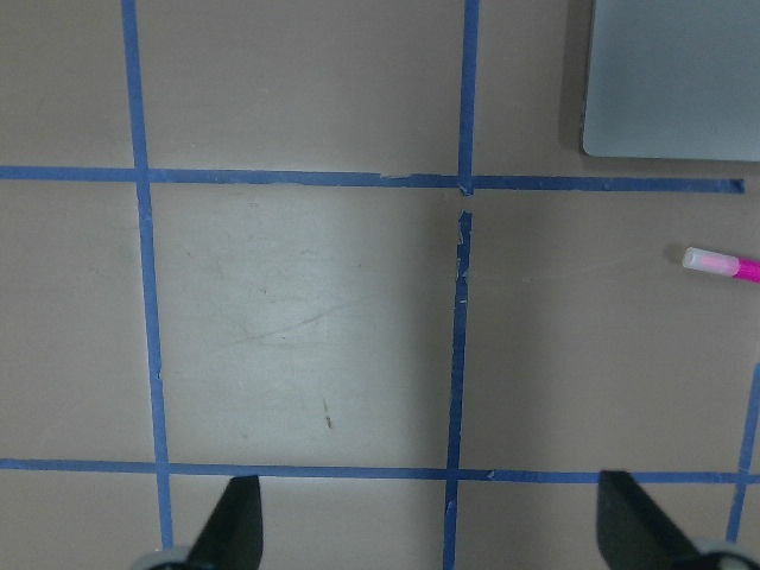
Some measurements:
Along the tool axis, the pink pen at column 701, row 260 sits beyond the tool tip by 10.2 in.
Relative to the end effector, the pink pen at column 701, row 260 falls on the right.
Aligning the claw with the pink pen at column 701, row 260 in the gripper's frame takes 8.8 in to the right and 1.9 in up.
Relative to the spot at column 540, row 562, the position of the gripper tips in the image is higher.
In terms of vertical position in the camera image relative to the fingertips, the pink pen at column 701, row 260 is further up.
